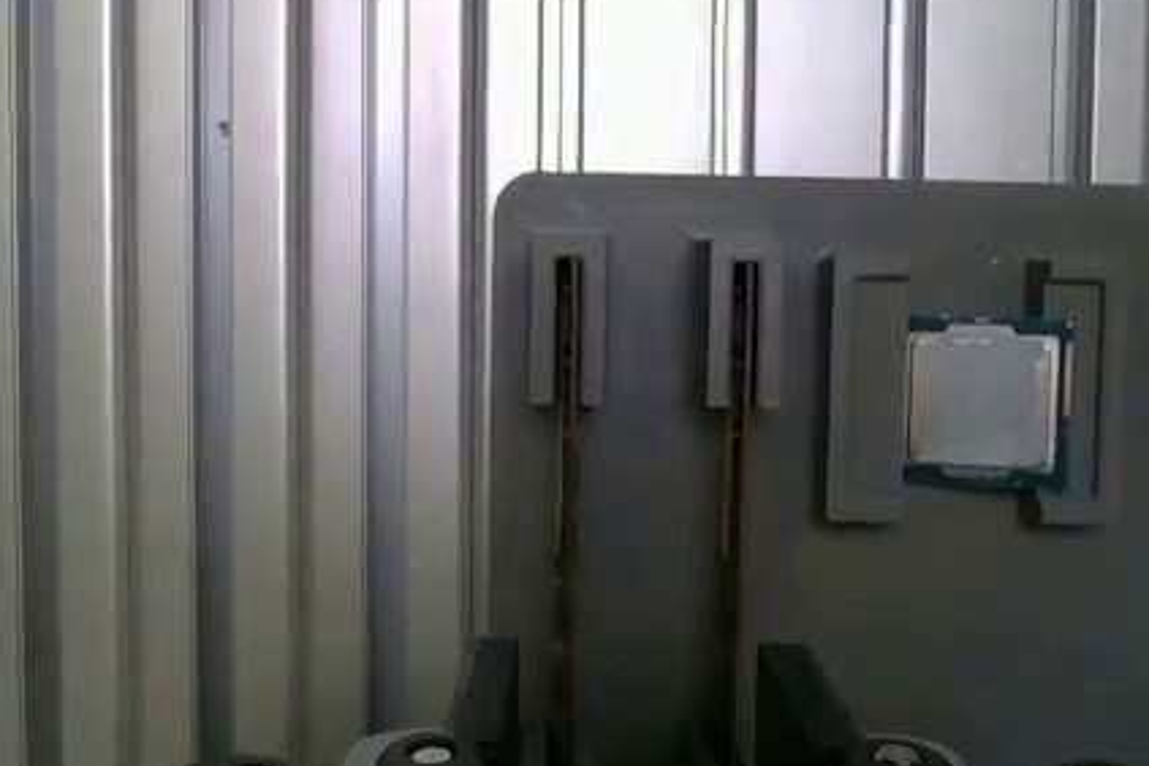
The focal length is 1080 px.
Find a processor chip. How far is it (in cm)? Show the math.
Position in the image: (987, 381)
Edge pixels: (985, 487), (989, 321)
Apparent size = √((989 - 985)² + (487 - 321)²) = 166 px
True size ≈ 3.6 cm
Distance from the camera = focal length · true size / apparent size = 1080 · 3.6 / 166 = 23.4 cm
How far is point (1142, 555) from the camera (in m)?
0.24
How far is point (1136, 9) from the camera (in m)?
0.24
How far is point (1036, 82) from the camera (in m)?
0.24
